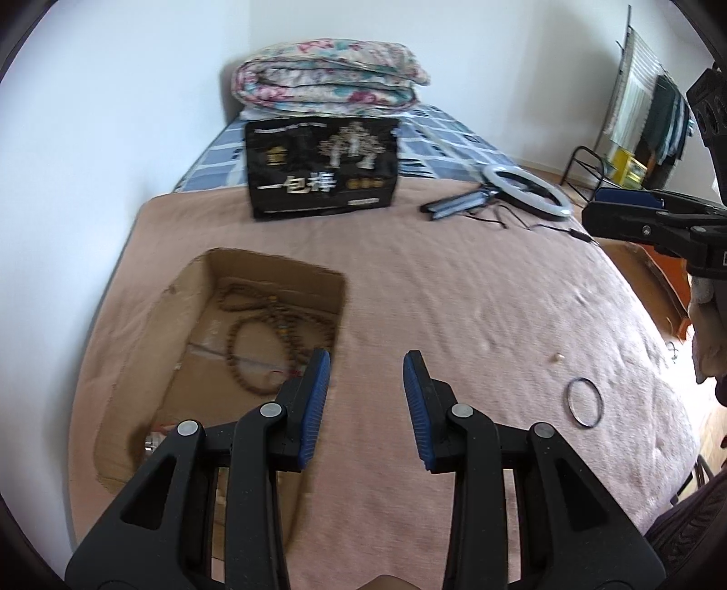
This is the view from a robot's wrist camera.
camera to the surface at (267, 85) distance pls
The camera is 75.6cm from the surface at (267, 85).
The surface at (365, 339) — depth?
Approximately 28.4cm.
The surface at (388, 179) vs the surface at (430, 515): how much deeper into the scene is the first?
Around 24.6cm deeper.
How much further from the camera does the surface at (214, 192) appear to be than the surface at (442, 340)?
It's 15.0cm farther away.
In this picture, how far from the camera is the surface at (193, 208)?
41.0cm or so.
